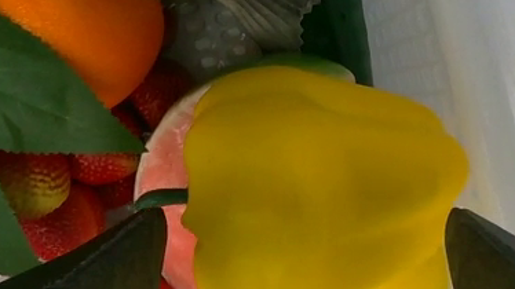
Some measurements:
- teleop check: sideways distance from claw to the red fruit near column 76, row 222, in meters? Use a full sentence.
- To line the gripper up with the red fruit near column 76, row 222, it needs to move 0.095 m left.
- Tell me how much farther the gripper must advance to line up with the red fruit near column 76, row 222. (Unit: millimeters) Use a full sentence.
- Moving straight along its axis, the tool tip reaches the level of the red fruit near column 76, row 222 after 40 mm.
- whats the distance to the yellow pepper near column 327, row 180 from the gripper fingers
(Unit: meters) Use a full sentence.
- The straight-line distance between the gripper tips and the yellow pepper near column 327, row 180 is 0.017 m.
